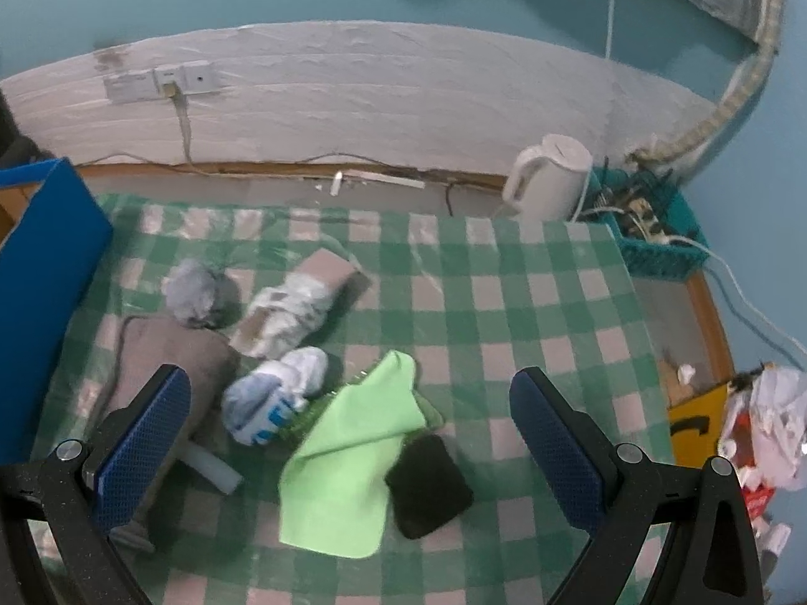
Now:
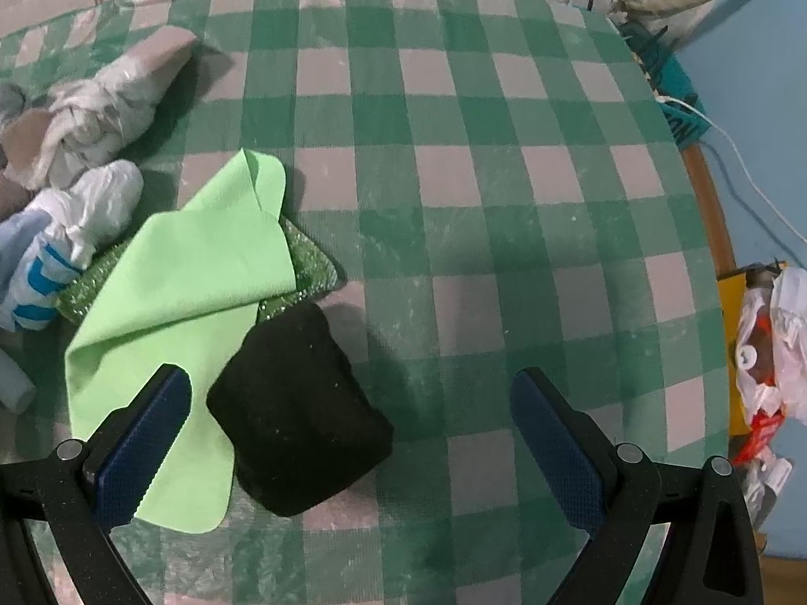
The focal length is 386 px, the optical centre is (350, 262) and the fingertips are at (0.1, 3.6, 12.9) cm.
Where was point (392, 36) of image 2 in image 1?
[467, 267]
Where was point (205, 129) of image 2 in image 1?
[358, 328]
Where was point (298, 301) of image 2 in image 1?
[425, 433]
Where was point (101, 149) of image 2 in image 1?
[298, 338]
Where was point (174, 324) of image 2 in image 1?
[360, 445]
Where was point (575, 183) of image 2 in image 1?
[572, 359]
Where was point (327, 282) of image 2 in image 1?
[438, 423]
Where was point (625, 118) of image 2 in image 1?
[610, 308]
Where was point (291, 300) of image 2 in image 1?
[421, 432]
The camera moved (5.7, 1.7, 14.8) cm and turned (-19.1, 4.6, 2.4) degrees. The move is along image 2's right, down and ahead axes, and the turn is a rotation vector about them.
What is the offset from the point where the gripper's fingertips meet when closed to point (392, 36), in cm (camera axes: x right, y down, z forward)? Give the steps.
Same point in image 1: (467, 267)
Lens distortion: too large to triangulate
Depth ≈ 20.2 cm
Right of the camera ≈ 2.5 cm
Down from the camera ≈ -13.5 cm
From the fingertips = (right, down, depth) - fingertips = (2.5, -13.5, 20.2) - (0.1, 3.6, 12.9) = (2.4, -17.1, 7.3) cm
Between the fingers? no
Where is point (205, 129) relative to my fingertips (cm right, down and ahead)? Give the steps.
Same point in image 1: (358, 328)
Lens distortion: too large to triangulate
Depth ≈ 18.6 cm
Right of the camera ≈ -7.7 cm
Down from the camera ≈ -7.1 cm
From the fingertips = (right, down, depth) - fingertips = (-7.7, -7.1, 18.6) - (0.1, 3.6, 12.9) = (-7.8, -10.7, 5.7) cm
Between the fingers? no
